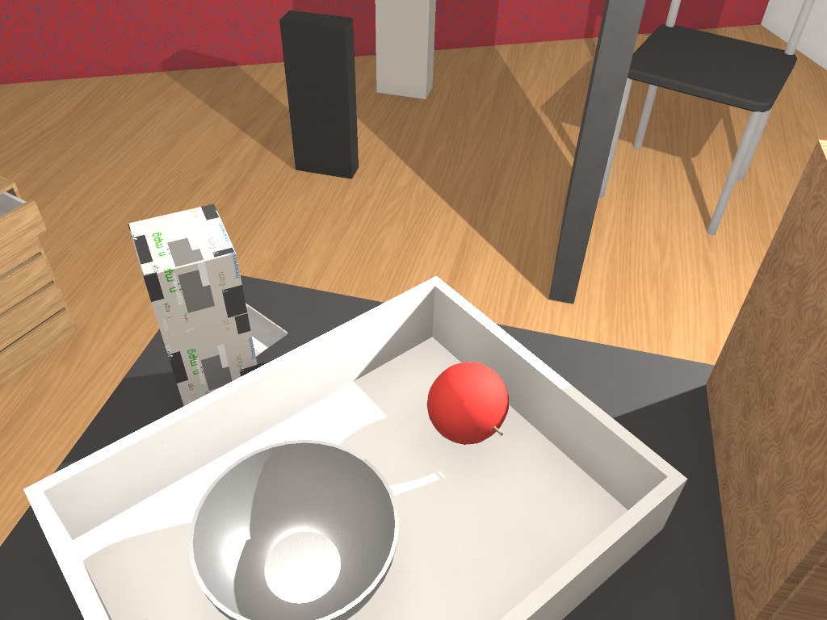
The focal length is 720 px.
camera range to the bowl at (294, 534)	23.0 inches.
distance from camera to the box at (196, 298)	22.1 inches.
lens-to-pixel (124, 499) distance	23.3 inches.
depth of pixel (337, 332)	25.9 inches.
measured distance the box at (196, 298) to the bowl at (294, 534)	8.1 inches.
